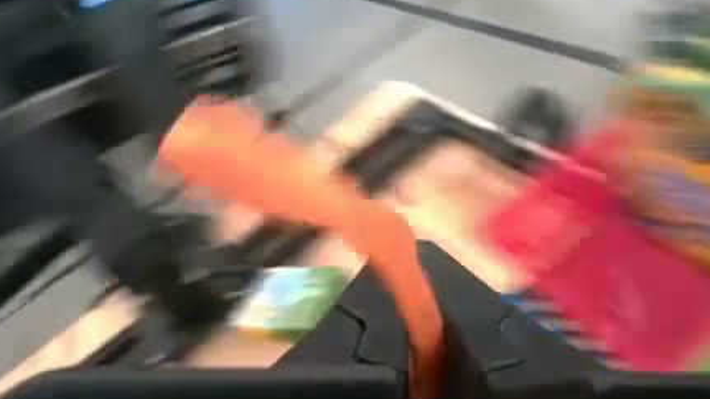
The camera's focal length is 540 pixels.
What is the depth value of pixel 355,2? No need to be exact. 350 centimetres
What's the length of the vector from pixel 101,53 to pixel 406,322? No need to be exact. 17 centimetres
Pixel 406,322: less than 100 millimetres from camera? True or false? True
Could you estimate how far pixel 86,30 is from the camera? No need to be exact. 19 centimetres
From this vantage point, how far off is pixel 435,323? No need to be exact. 8 centimetres
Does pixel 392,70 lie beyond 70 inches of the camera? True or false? True
